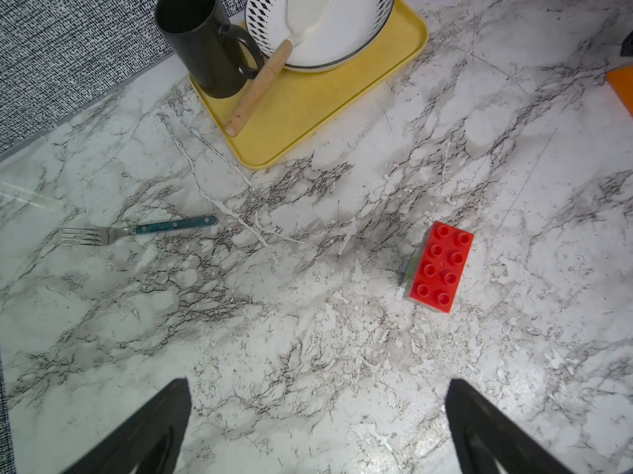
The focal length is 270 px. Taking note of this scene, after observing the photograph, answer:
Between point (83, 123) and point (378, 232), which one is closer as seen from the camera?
point (378, 232)

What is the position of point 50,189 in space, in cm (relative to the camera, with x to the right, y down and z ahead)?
(-40.4, -6.8, 39.9)

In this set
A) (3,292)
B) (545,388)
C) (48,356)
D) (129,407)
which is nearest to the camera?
(545,388)

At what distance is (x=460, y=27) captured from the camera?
1.179 ft

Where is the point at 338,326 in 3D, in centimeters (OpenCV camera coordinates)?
(2.4, 9.5, 29.9)

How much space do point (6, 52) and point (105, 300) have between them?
364mm

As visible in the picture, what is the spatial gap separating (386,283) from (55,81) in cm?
58.1

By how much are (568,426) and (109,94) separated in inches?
28.09

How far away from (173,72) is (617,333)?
2.073 feet

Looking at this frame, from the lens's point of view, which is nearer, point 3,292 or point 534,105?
point 534,105

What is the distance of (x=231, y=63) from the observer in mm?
350

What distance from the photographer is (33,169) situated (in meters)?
0.41

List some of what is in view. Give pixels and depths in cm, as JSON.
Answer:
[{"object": "fork", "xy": [138, 232], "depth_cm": 35.6}]

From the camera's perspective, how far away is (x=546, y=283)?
0.28 metres

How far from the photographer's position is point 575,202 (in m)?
0.29

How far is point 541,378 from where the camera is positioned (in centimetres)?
26.2

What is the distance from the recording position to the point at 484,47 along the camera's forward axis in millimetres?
348

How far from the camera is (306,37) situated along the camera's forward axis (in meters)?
0.38
